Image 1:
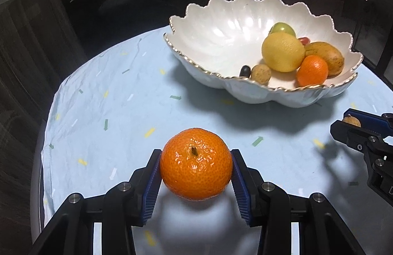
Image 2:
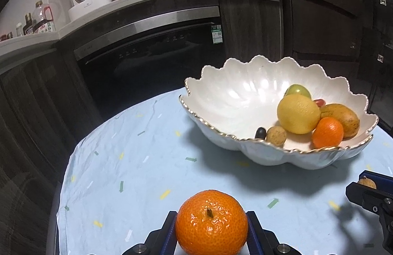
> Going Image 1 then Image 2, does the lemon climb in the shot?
No.
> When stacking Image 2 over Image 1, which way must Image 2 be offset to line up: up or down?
Up.
